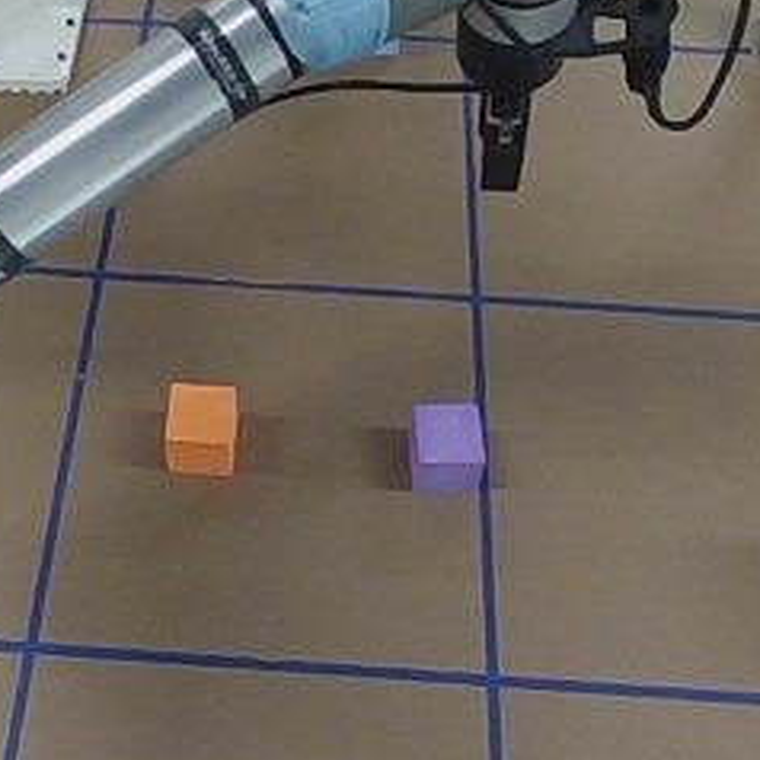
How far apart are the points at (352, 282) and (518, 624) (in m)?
0.393
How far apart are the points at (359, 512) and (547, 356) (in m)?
0.265
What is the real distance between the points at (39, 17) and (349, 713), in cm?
91.0
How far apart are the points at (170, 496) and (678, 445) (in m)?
0.489
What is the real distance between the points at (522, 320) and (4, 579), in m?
0.575
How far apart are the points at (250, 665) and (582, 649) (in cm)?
28.8
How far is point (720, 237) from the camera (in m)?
1.279
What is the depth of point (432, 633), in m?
1.028
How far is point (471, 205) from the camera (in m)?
1.306
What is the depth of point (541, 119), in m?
1.382
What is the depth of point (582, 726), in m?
0.980
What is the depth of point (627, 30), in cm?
73.9
